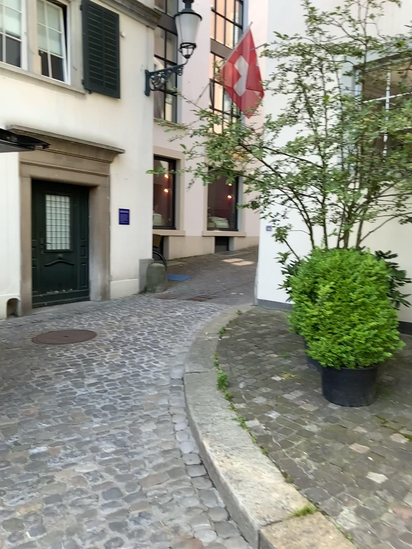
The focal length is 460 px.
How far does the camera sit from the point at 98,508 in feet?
7.18

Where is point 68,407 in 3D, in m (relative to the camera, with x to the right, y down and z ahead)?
(-1.01, 0.98, 3.34)

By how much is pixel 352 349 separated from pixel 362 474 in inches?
36.1

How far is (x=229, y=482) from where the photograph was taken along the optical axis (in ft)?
7.56

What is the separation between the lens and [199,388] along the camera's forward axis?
357 centimetres

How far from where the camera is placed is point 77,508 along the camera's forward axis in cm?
218

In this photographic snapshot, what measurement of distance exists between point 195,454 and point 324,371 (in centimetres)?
118

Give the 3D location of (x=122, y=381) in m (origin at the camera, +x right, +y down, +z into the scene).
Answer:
(-0.72, 0.92, 3.88)

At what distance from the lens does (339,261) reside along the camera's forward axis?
123 inches

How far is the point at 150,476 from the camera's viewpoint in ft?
8.12

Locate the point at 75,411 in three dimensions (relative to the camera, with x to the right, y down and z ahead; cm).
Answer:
(-94, 99, 327)

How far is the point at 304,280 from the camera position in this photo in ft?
10.5

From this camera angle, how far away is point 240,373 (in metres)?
3.83

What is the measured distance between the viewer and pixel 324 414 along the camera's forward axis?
9.88ft

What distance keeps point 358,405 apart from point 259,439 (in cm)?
82

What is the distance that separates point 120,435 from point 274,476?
110cm
